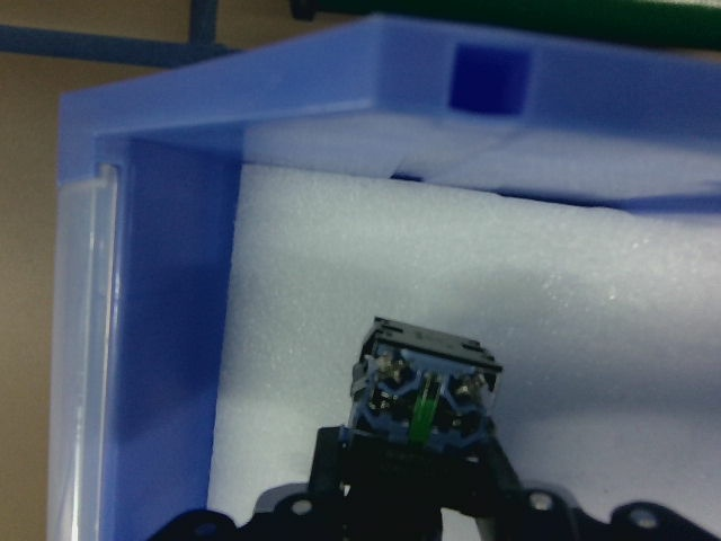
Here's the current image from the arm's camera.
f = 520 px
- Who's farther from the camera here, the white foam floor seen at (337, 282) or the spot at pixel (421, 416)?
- The white foam floor seen at (337, 282)
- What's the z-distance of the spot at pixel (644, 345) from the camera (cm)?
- 18.6 cm
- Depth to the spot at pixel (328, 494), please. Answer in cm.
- 12.0 cm
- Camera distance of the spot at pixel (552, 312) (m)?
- 0.185 m
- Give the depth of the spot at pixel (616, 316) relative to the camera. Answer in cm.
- 18.5 cm
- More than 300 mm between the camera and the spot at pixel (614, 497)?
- No
